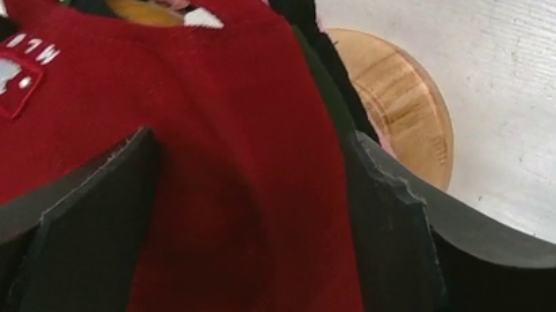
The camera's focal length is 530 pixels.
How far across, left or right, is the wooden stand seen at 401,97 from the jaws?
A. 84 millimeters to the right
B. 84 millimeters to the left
A
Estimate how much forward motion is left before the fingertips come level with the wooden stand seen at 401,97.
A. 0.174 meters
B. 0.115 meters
B
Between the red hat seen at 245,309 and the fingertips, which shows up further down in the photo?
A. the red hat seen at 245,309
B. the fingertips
A
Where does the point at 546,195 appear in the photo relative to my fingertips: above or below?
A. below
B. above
A
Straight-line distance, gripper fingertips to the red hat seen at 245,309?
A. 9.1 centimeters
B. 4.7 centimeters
B
